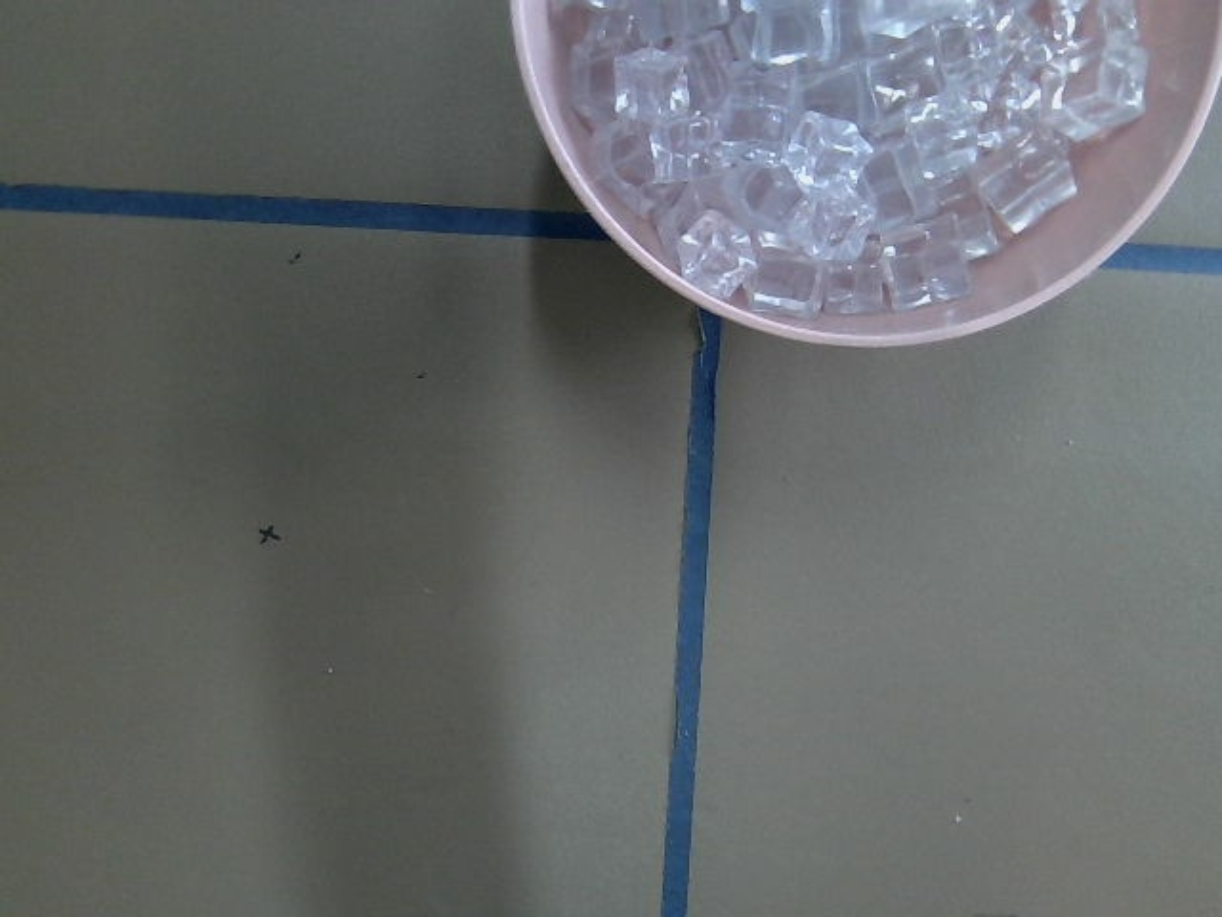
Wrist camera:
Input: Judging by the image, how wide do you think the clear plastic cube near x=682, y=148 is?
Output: 2.0 centimeters.
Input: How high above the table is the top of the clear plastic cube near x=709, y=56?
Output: 5.7 centimeters.
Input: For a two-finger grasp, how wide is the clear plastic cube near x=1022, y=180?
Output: 2.8 centimeters.
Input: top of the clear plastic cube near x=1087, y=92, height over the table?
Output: 6.6 centimeters.
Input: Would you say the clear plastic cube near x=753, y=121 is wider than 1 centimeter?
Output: Yep.
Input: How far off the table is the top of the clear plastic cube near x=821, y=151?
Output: 5.7 centimeters.
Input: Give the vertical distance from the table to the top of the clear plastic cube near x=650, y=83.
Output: 5.8 centimeters.
